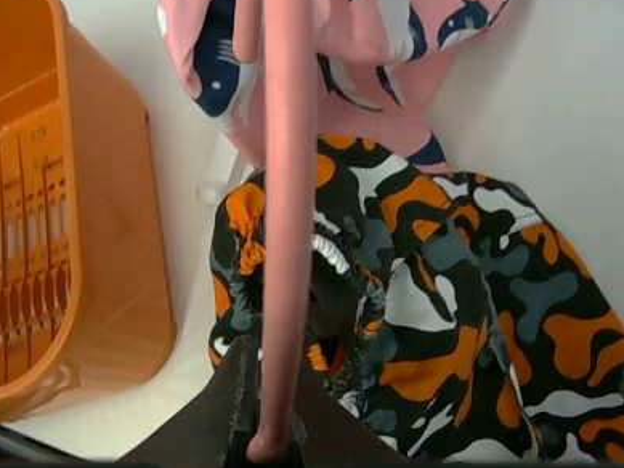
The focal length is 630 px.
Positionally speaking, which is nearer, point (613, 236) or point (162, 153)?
point (613, 236)

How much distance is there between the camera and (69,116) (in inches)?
19.57

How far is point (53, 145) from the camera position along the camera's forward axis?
0.697 metres

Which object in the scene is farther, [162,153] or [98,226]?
[162,153]

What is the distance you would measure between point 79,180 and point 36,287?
0.726ft

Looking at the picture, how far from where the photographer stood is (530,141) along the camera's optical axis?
1.700 ft

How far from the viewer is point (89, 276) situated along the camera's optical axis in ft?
1.484

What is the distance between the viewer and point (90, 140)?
1.695 feet

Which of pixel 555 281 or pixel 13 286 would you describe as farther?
pixel 13 286

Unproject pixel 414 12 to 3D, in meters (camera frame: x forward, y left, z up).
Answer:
(0.375, -0.059, 0.129)

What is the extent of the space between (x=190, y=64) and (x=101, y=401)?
17.82 inches

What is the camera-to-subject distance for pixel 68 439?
59.7cm

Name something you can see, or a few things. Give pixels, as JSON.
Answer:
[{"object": "pink hanger", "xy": [283, 162]}]

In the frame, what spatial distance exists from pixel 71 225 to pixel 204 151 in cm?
20.5

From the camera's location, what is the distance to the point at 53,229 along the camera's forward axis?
2.160 ft

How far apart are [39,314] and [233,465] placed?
2.048ft

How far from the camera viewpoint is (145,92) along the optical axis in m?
0.693

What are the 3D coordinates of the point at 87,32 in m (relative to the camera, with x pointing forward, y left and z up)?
(0.759, 0.274, 0.245)
